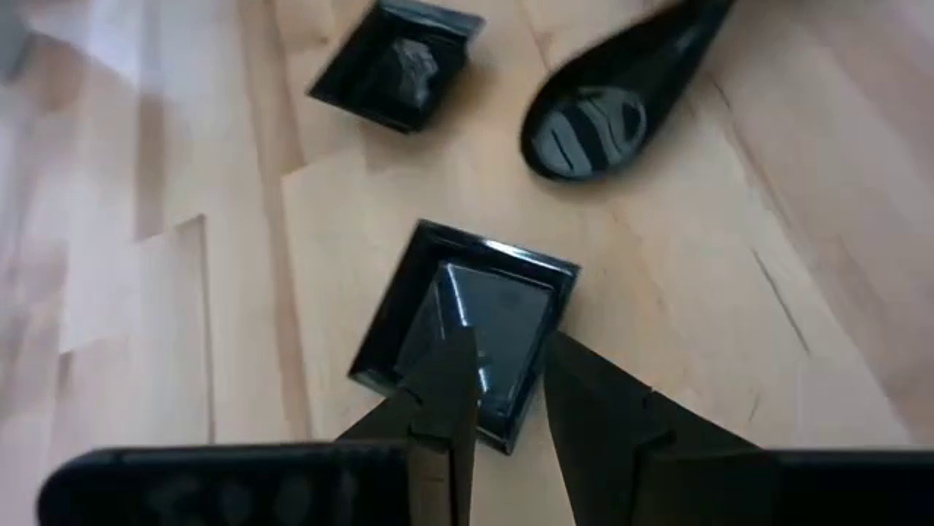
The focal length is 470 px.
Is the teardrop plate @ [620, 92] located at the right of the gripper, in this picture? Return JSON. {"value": true}
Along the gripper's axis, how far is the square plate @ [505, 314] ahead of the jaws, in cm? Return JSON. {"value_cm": 5.4}
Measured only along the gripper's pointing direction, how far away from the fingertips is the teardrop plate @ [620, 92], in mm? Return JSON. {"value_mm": 89}
